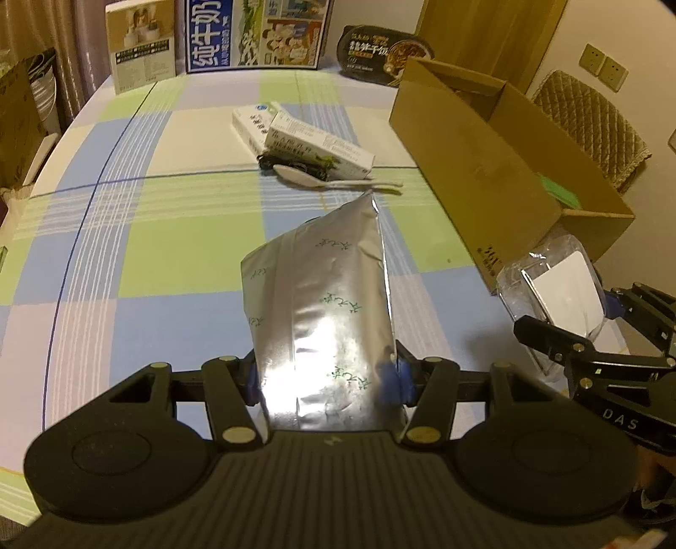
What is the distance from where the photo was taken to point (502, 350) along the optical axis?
10.77 inches

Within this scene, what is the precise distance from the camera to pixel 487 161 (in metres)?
0.285

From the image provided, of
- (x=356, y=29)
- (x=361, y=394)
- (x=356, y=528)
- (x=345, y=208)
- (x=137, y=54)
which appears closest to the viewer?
(x=356, y=528)

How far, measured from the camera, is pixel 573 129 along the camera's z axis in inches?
25.82

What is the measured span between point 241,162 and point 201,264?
159 mm

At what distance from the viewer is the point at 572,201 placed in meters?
0.249

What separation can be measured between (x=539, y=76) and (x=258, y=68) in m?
0.924

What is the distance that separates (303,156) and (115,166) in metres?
0.257

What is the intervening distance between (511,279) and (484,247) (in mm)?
150

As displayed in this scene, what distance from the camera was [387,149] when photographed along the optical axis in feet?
1.441

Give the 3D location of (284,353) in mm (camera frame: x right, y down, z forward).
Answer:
(-18, 31, 113)

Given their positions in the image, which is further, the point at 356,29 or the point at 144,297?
the point at 356,29

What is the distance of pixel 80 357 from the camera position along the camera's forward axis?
19.7cm

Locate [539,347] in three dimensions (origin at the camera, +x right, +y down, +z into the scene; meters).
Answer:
(0.121, 0.046, 0.153)

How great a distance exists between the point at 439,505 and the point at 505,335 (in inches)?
11.53

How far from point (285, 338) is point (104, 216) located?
307 mm

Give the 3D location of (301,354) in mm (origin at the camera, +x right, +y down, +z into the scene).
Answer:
(-12, 31, 113)

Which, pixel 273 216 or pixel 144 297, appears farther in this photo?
pixel 273 216

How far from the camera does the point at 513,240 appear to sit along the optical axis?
0.270m

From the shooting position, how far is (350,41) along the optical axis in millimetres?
519

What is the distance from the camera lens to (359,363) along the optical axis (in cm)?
11.3

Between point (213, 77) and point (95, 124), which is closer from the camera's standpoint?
point (95, 124)

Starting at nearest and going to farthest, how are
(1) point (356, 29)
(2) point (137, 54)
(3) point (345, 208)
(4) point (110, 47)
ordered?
(3) point (345, 208) → (4) point (110, 47) → (2) point (137, 54) → (1) point (356, 29)
